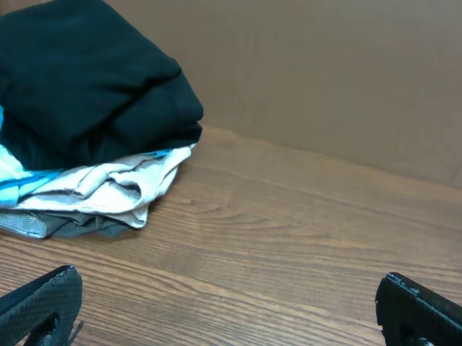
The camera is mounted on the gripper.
Work out how far left or right the black fabric at (92, 92) is from the claw. No need to be exact. left by 132 millimeters
How far forward of the tool tip is the black fabric at (92, 92), along the tool axis? No need to be exact. roughly 227 millimeters
in gripper-cam coordinates, is the black fabric at (92, 92) an up move or a down move? up
